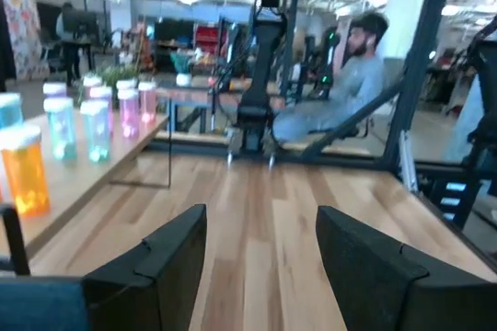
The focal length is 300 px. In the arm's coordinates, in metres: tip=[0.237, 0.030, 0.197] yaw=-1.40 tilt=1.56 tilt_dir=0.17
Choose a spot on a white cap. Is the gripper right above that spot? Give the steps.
White cap: at (17, 138)
Where the gripper would land: below the image
Error right in the image ≈ -0.162 m
Error up in the image ≈ 0.096 m
Image right, in the arm's axes = (cos(yaw), sin(yaw)) = (cos(-1.40), sin(-1.40)) = (0.170, -0.985)
Image up, in the arm's axes = (-sin(yaw), cos(yaw)) = (0.985, 0.170)
Move = error right × image right + error up × image up = -0.162 × (0.170, -0.985) + 0.096 × (0.985, 0.170) = (0.067, 0.176) m
Goal = tip + move = (0.237, 0.030) + (0.067, 0.176) = (0.304, 0.206) m
Length of the move = √(0.067² + 0.176²) = 0.188 m
Lined up (within 0.02 m)? 0.188 ≥ 0.02, so no
